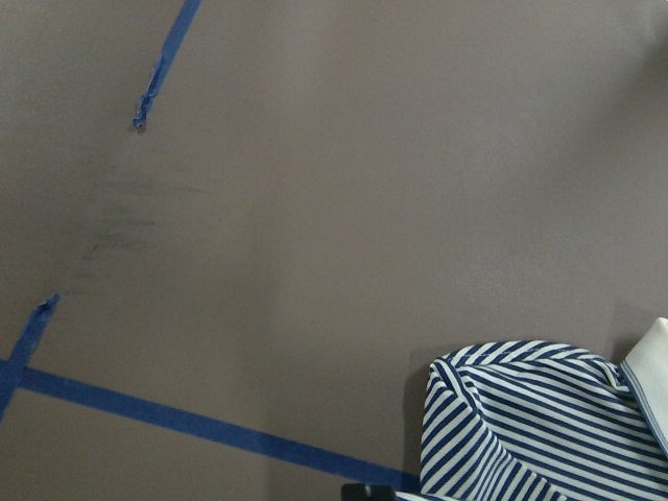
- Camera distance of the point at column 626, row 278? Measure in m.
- about 0.31 m
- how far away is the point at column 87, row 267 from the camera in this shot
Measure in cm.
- about 26 cm
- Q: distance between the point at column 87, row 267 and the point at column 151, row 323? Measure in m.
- about 0.05 m
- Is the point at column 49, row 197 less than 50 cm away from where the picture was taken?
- yes
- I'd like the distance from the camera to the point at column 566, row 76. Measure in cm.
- about 36 cm
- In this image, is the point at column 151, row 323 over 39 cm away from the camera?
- no
